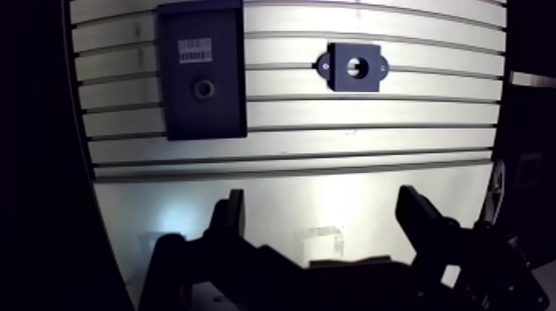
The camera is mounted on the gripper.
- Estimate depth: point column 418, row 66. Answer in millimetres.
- That's 483 millimetres.
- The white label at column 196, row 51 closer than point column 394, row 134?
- Yes.
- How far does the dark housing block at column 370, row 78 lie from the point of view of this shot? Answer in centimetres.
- Roughly 46.3 centimetres.
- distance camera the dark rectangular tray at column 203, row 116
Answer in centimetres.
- Depth: 49.1 centimetres.
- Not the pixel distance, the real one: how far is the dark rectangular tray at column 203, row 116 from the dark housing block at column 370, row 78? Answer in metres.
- That's roughly 0.267 metres.
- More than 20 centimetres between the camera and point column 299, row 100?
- Yes.
